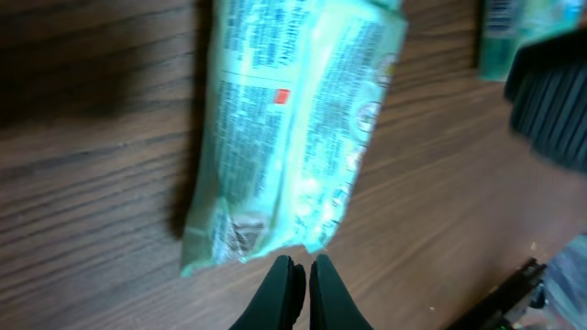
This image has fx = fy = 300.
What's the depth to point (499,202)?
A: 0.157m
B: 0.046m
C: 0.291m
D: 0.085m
C
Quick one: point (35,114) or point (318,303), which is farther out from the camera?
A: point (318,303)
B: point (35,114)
B
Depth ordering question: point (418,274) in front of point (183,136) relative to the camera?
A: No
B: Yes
A
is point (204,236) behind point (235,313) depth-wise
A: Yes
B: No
B
